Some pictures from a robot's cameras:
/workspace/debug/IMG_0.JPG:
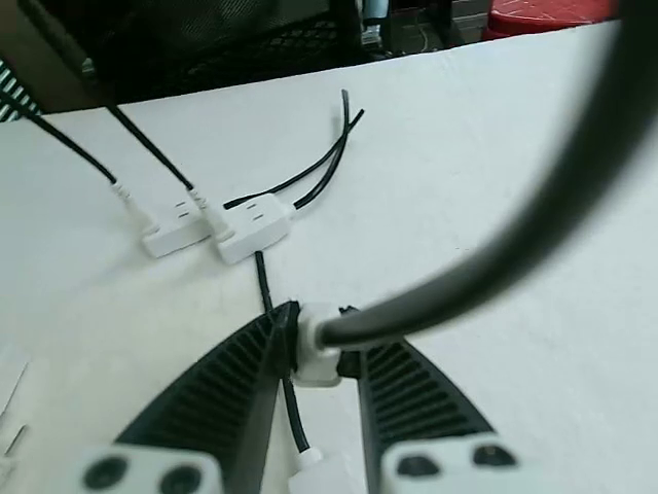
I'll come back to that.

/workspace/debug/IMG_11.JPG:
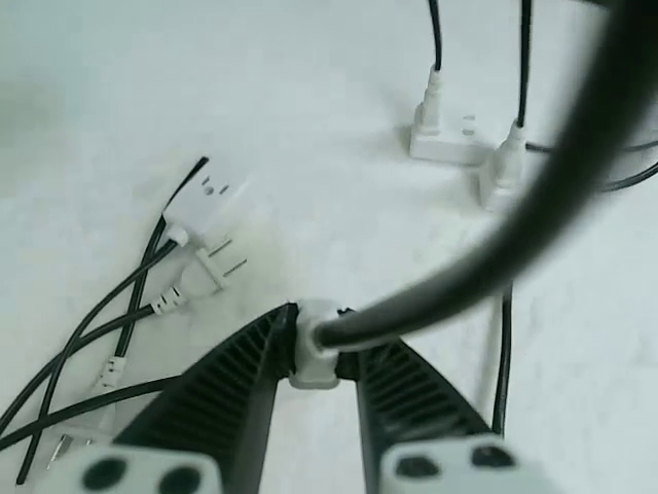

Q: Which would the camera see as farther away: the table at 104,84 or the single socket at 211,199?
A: table
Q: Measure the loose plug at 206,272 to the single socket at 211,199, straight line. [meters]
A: 0.038
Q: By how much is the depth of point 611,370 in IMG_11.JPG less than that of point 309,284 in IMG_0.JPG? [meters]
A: 0.050
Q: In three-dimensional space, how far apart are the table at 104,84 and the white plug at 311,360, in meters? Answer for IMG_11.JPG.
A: 0.280
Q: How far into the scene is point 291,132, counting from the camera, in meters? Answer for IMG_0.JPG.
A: 0.362
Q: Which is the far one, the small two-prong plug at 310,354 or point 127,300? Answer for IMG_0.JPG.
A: point 127,300
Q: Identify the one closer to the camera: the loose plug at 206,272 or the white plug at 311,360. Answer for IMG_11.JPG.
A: white plug
